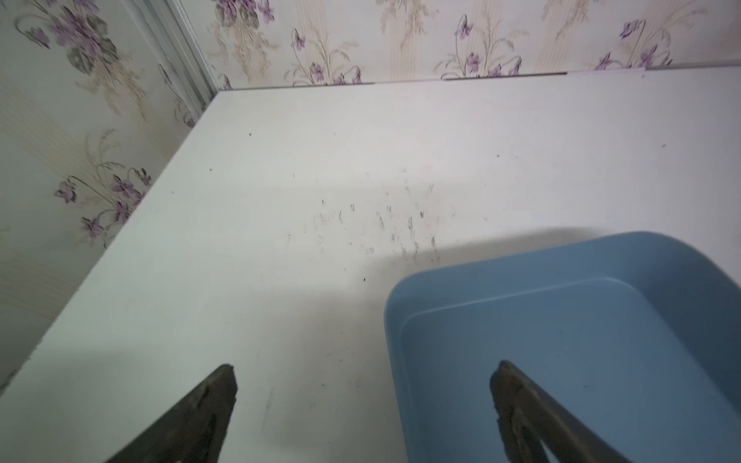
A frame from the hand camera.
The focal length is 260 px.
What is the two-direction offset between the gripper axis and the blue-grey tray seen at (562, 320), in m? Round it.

0.13 m to the right; 0.04 m down

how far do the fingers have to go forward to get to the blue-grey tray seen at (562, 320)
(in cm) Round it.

About 6 cm

